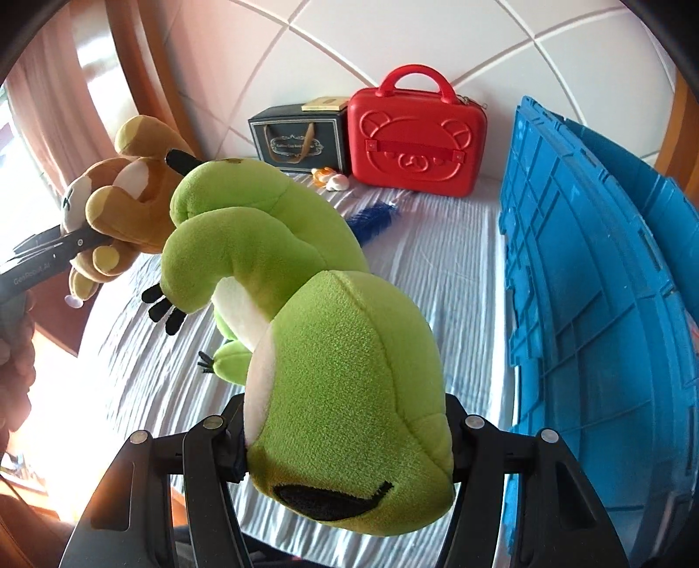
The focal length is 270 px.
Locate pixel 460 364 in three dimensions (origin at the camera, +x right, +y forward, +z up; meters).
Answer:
(0.171, 0.362, -0.096)

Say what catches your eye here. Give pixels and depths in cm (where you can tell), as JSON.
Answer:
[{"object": "blue feather", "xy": [371, 218], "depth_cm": 52.8}, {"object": "blue crate", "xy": [612, 306]}, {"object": "green frog", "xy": [341, 372], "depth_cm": 6.9}, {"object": "striped cloth-covered bench", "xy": [459, 261], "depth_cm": 46.7}, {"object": "red case", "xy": [415, 140], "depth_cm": 46.4}, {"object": "black gift bag", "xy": [297, 140], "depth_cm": 59.4}]

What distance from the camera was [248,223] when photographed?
92 mm

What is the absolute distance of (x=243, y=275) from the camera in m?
0.095

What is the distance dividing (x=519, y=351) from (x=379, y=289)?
27.6 cm

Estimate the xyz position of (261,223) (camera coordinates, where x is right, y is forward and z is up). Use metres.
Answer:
(-0.030, 0.094, 0.028)

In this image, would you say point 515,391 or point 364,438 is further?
point 515,391

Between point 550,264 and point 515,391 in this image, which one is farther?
point 515,391

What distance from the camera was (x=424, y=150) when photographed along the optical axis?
478 mm

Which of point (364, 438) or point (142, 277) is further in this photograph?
point (142, 277)

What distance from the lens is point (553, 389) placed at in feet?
0.546

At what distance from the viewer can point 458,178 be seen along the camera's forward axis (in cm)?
50.4

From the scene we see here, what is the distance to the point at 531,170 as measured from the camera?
0.248 metres

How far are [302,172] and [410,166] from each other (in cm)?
31.0

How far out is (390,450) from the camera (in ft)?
0.202

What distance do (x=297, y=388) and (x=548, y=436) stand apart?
8.4 centimetres

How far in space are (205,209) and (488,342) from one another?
16.12 inches

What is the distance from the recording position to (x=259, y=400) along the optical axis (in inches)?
2.94
